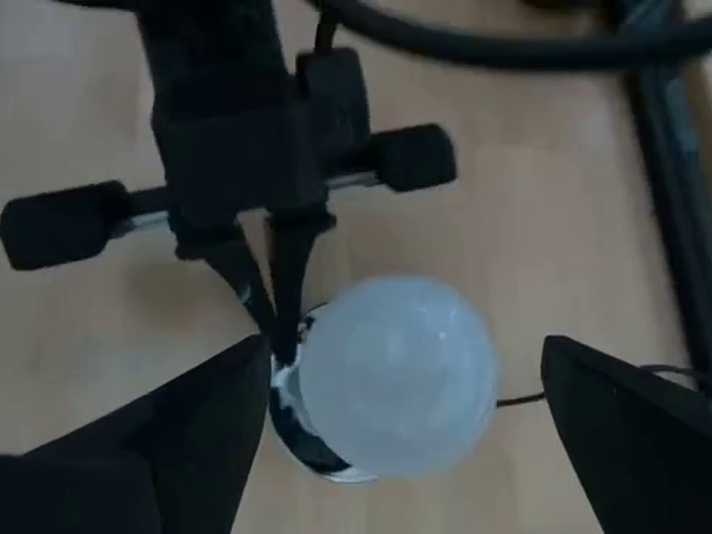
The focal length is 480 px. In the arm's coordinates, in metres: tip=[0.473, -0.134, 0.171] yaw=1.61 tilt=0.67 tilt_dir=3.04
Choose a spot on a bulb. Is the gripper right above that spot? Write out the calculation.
Bulb: pixel (392, 373)
Going straight down, the gripper lands at: (376, 371)
Gap right in the picture ≈ 0.005 m
Gap up in the picture ≈ 0.000 m
Picture right, in the arm's axes = (cos(yaw), sin(yaw)) = (cos(1.61), sin(1.61)) = (-0.039, 0.999)
Picture up, in the arm's axes = (-sin(yaw), cos(yaw)) = (-0.999, -0.039)
Move = gap right × picture right + gap up × picture up = 0.005 × (-0.039, 0.999) + 0.000 × (-0.999, -0.039) = (0.000, 0.005) m
Target = tip + move = (0.473, -0.134) + (0.000, 0.005) = (0.473, -0.129) m
Length of the move = √(0.000² + 0.005²) = 0.005 m
Lined up (within 0.02 m)? 0.005 < 0.02, so yes
